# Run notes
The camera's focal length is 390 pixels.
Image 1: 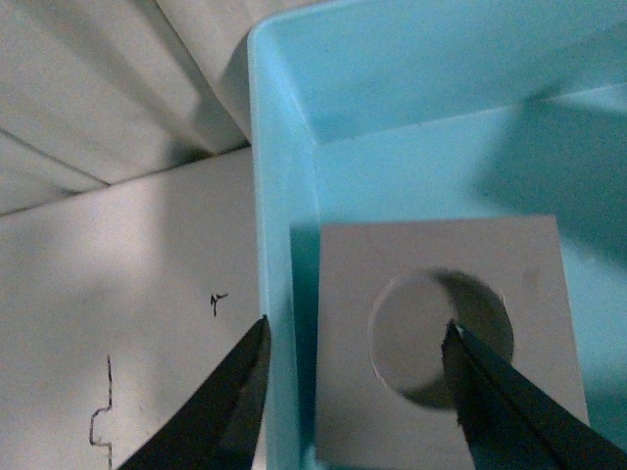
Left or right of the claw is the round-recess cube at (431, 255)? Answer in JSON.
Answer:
{"result": "right"}
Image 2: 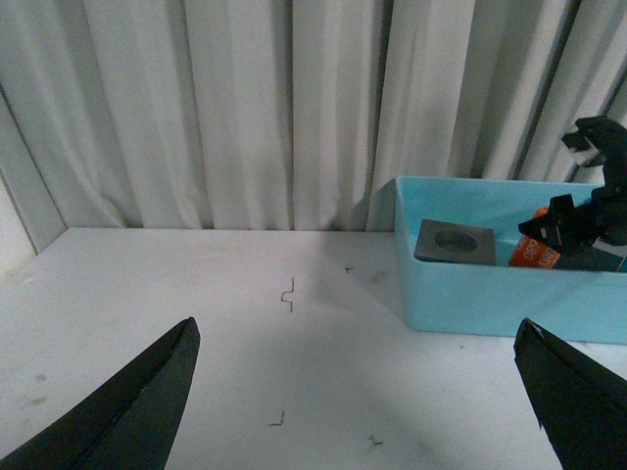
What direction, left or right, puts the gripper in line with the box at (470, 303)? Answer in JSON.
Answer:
{"result": "right"}
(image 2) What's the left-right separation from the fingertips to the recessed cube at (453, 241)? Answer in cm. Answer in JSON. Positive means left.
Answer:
{"left_cm": -16.4}
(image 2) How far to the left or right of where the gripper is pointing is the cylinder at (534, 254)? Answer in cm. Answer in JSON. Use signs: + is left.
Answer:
{"left_cm": -24.5}
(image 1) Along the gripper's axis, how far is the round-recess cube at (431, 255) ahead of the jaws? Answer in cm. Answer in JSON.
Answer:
{"result_cm": 5.0}
